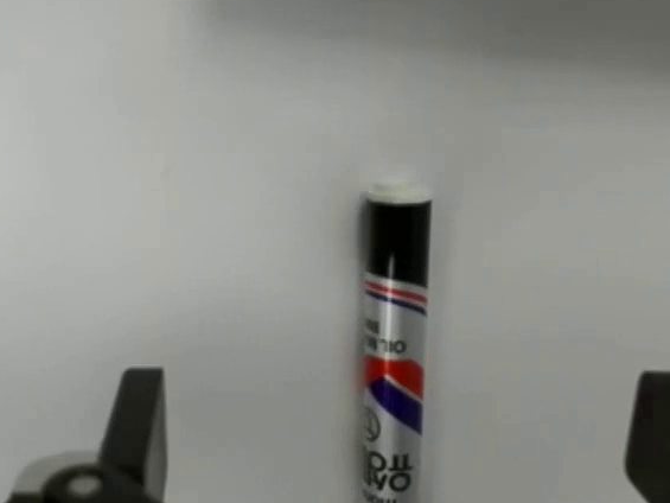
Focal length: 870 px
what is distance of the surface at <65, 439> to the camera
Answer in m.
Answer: 0.231
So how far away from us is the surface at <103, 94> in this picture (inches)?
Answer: 8.4
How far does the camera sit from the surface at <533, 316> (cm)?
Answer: 24.2
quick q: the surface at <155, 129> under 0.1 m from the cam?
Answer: no
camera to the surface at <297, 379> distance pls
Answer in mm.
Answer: 237
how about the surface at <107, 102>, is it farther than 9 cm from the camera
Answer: yes
